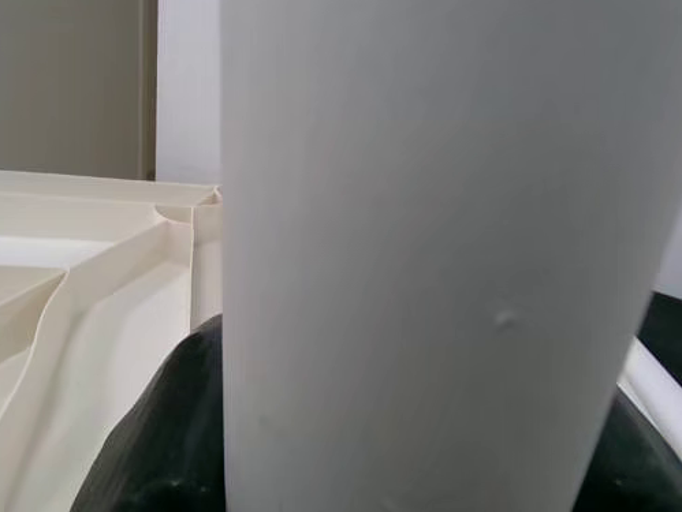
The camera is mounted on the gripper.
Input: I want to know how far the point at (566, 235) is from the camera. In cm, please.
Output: I'd say 5.1 centimeters.
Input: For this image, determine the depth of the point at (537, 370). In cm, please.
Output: The camera is 5.6 centimeters from the point at (537, 370).
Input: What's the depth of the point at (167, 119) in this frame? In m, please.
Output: Close to 0.462 meters.
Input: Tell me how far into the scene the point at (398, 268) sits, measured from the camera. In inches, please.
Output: Close to 2.0 inches.
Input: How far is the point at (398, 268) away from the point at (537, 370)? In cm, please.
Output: Approximately 1.9 centimeters.
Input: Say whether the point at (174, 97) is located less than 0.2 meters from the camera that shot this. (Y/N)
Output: N
